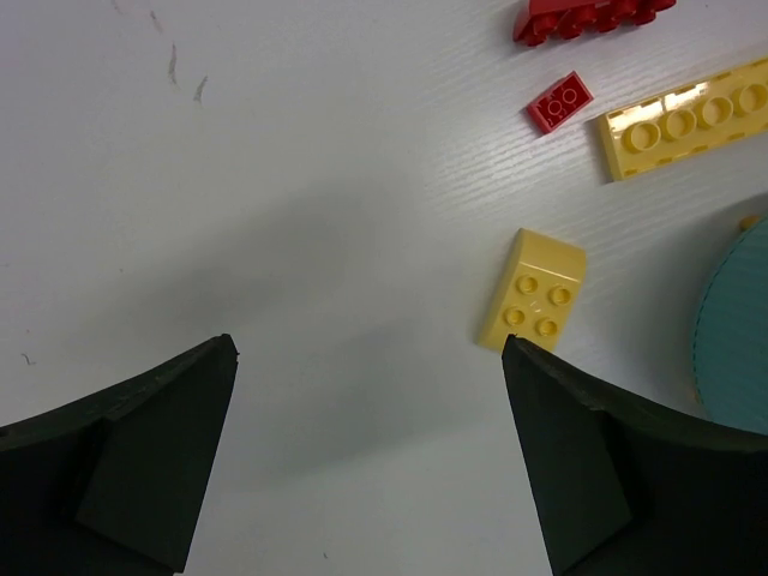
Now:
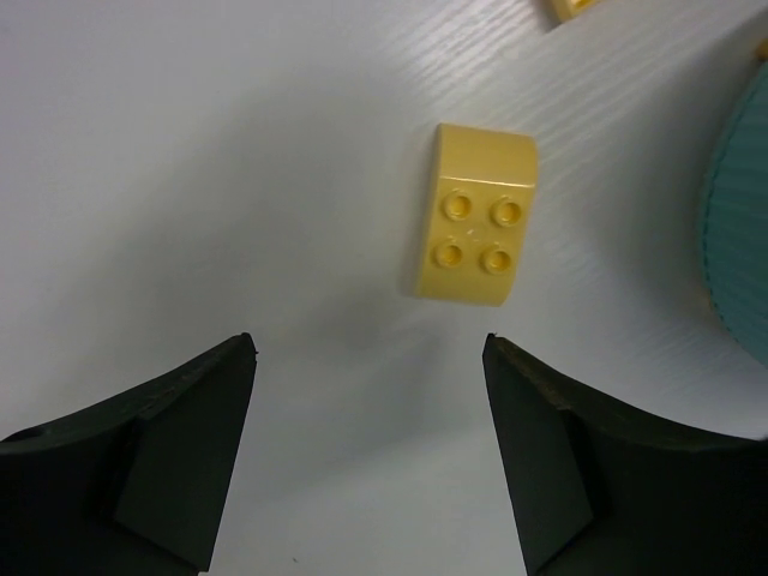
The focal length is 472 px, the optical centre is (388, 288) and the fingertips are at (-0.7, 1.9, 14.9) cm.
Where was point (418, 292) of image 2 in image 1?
[487, 341]
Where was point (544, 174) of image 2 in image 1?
[587, 276]
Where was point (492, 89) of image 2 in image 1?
[559, 214]
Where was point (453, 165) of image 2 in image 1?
[528, 256]
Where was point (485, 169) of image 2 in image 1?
[550, 263]
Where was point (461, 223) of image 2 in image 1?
[528, 296]
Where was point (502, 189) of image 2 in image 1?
[559, 279]
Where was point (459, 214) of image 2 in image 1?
[527, 290]
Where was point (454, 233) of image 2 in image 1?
[522, 302]
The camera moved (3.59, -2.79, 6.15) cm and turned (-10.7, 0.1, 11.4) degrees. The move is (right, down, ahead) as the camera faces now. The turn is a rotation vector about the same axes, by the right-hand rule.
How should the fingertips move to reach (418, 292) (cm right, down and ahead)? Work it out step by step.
Match in image 1: (487, 341)
Lens distortion: small
Without the rotation = (487, 341) rotated by (10.7, -0.1, -11.4) degrees = (486, 233)
Disparity in x = 486 - 418 = 68 px
Pixels from centre = 486 - 388 = 98 px
Depth = (focal length * move right - pixels from centre * move ahead) / disparity = (472 * 3.59 - 98 * 6.15) / 68 = (1694.48 - 602.7) / 68 = 1091.78 / 68 = 16.1 cm
Right of the camera = (x - centre x) * depth / focal length = (418 - 388) * 16.1 / 472 = 1.0 cm
Down from the camera = (y - centre y) * depth / focal length = (292 - 288) * 16.1 / 472 = 0.1 cm
From the fingertips = (right, down, depth) - fingertips = (1.0, 0.1, 16.1) - (-0.7, 1.9, 14.9) = (1.7, -1.8, 1.2) cm
Between the fingers? no
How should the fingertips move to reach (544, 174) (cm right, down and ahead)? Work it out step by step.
Match in image 1: (587, 276)
Lens distortion: small
Without the rotation = (587, 276) rotated by (10.7, -0.1, -11.4) degrees = (577, 146)
Disparity in x = 577 - 544 = 33 px
Pixels from centre = 577 - 388 = 189 px
Depth = (focal length * move right - pixels from centre * move ahead) / disparity = (472 * 3.59 - 189 * 6.15) / 33 = (1694.48 - 1162.35) / 33 = 532.13 / 33 = 16.1 cm
Right of the camera = (x - centre x) * depth / focal length = (544 - 388) * 16.1 / 472 = 5.3 cm
Down from the camera = (y - centre y) * depth / focal length = (174 - 288) * 16.1 / 472 = -3.9 cm
From the fingertips = (right, down, depth) - fingertips = (5.3, -3.9, 16.1) - (-0.7, 1.9, 14.9) = (6.0, -5.8, 1.2) cm
Between the fingers? no
